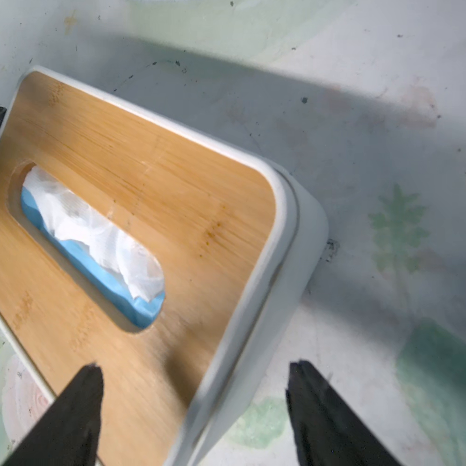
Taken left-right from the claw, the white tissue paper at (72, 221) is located 0.053 m left.
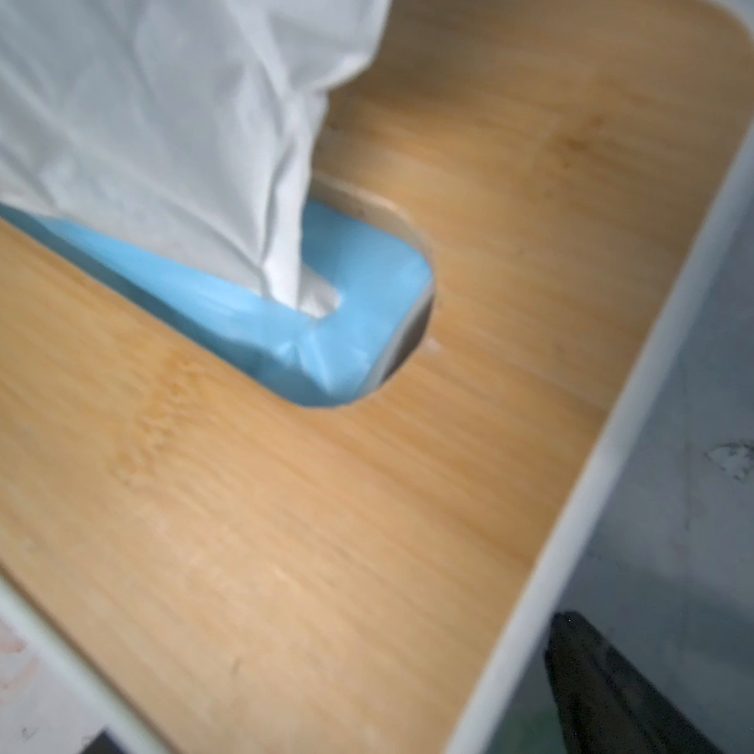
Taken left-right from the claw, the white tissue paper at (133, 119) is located 0.034 m left.
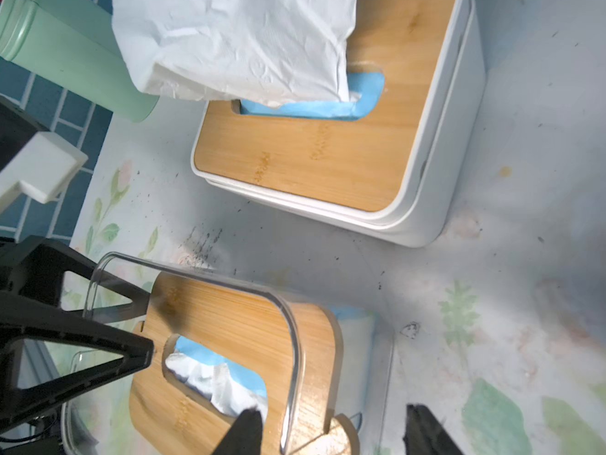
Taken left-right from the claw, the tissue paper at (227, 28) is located 0.047 m left.
